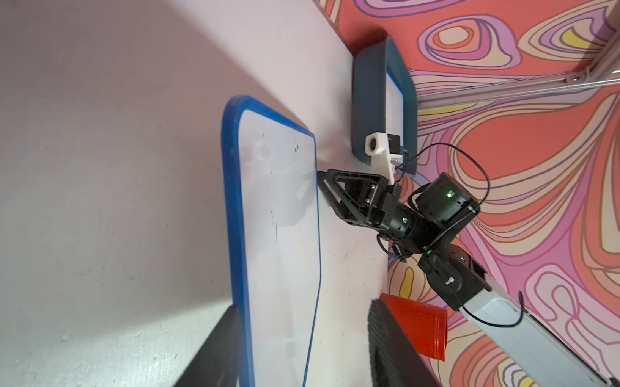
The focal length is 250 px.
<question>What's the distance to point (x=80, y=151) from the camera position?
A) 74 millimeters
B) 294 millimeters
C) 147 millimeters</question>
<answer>C</answer>
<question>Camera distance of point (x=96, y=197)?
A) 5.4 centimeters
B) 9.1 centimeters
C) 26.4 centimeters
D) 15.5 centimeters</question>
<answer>D</answer>
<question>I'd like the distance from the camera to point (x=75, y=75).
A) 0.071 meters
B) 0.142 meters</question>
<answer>B</answer>
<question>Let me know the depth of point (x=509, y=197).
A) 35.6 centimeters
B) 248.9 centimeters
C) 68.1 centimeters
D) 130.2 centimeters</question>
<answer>C</answer>
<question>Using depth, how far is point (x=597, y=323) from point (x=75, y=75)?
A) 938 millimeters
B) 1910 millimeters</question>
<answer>A</answer>
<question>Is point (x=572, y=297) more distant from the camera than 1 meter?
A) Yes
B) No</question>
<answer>B</answer>
